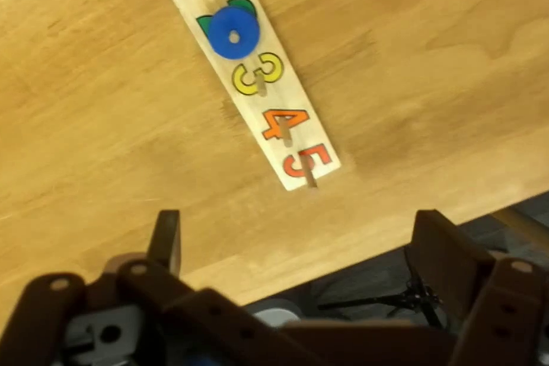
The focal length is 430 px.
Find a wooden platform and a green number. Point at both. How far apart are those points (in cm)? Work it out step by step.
Wooden platform: at (279, 101), depth ≈ 35.3 cm
Green number: at (243, 3), depth ≈ 31.3 cm
Gap in the image plane ≈ 7.1 cm
Depth gap = 35.3 - 31.3 = 4.0 cm
Total distance = √(gap in the image plane² + depth gap²) = √(7.1² + 4.0²) = 8.1 cm
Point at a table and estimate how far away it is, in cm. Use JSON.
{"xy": [18, 111], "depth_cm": 36.7}
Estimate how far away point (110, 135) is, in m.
0.38
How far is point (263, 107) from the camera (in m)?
0.35
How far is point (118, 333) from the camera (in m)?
0.11
